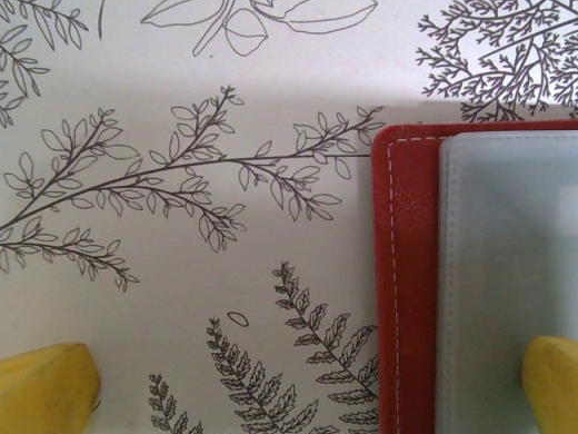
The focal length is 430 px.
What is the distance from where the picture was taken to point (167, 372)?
0.322ft

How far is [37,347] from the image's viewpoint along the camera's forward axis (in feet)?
0.314

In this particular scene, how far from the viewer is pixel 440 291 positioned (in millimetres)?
92

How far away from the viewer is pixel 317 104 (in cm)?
9.4

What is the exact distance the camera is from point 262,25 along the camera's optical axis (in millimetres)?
92

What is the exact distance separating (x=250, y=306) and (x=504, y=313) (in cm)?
5.5

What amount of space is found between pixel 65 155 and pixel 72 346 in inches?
1.57

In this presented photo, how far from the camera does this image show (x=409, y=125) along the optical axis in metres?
0.094

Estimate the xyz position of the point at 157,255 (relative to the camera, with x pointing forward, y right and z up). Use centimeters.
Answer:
(9.5, -2.9, -0.8)

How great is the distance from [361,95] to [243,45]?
0.028 m

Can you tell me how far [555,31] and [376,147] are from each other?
0.166ft

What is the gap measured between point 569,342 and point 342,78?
0.237ft

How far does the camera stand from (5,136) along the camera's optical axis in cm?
9.1

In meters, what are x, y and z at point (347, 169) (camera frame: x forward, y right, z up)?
(0.096, 0.013, 0.011)

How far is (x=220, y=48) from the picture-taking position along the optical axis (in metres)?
0.092

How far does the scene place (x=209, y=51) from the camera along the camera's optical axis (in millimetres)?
92

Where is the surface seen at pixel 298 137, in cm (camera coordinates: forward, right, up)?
(9.5, 0.2, 1.8)

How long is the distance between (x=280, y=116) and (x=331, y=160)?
0.015 m
